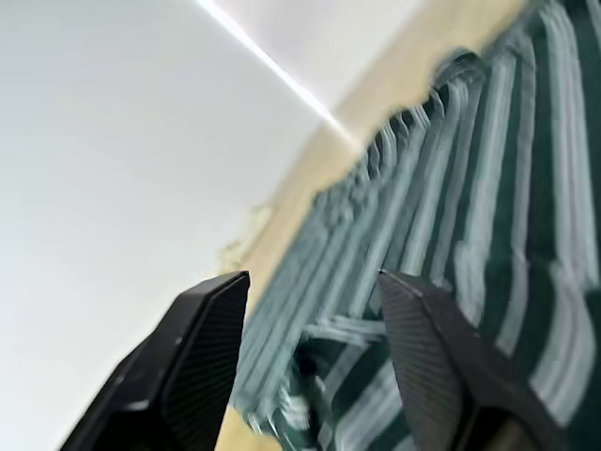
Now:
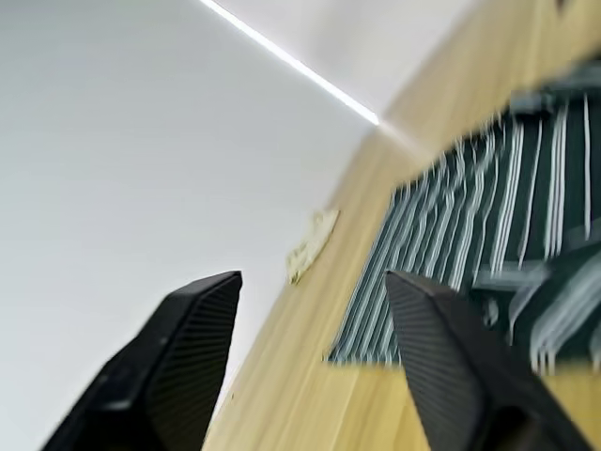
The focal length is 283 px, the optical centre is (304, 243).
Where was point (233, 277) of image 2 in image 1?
on the gripper
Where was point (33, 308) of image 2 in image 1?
out of view
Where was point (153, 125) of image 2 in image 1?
[59, 89]
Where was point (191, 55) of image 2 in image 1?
[118, 16]
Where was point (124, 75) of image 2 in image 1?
[32, 28]
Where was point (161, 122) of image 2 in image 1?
[70, 87]
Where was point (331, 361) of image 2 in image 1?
hidden
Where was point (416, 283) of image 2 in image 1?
on the gripper
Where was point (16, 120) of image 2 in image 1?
out of view
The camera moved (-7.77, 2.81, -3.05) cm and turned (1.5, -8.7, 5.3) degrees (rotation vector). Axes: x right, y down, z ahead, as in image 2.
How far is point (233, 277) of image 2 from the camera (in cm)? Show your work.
In image 1: it moves with the camera, so can't triangulate
Depth: about 9.4 cm
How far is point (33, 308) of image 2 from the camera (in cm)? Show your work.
In image 1: out of view, so can't triangulate
Depth: about 53.1 cm
